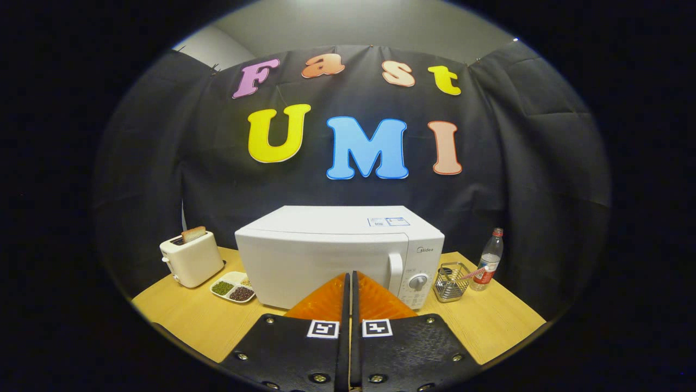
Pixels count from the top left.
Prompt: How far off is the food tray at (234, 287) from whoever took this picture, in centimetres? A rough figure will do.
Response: 38 cm

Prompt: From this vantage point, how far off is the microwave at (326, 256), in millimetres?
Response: 284 mm

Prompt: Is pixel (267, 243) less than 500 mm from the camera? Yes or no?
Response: yes

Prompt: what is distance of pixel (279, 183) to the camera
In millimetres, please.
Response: 722 mm

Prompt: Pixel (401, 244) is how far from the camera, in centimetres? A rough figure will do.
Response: 28 cm

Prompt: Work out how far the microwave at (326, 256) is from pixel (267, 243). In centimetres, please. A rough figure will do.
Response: 11 cm

